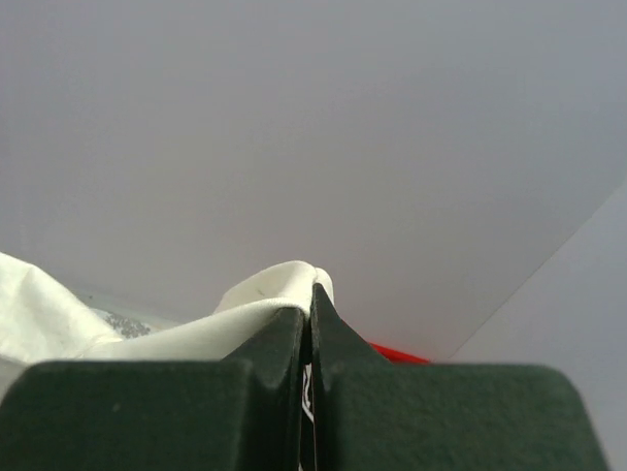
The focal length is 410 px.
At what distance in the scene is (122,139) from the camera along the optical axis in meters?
0.575

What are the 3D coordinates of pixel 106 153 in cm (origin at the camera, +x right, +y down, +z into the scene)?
(-30.3, -12.0, 58.9)

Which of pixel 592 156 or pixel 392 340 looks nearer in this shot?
pixel 592 156

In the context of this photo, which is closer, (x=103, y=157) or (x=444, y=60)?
(x=444, y=60)

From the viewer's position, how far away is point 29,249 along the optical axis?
709 mm

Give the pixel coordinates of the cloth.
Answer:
(271, 286)

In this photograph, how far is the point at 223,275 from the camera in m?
0.716

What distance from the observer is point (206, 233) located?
664 mm

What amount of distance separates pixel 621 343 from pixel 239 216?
0.535m

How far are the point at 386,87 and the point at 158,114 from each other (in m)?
0.306

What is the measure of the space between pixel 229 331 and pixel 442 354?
759 millimetres

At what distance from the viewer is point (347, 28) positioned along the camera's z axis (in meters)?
0.472

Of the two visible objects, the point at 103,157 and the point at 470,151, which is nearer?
the point at 470,151

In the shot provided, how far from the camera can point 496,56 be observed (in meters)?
0.478

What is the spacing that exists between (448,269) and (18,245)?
749mm

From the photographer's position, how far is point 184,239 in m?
0.674

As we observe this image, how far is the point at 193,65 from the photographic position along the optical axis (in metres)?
0.509

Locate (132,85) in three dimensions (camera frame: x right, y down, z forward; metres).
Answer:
(-0.238, -0.197, 0.529)
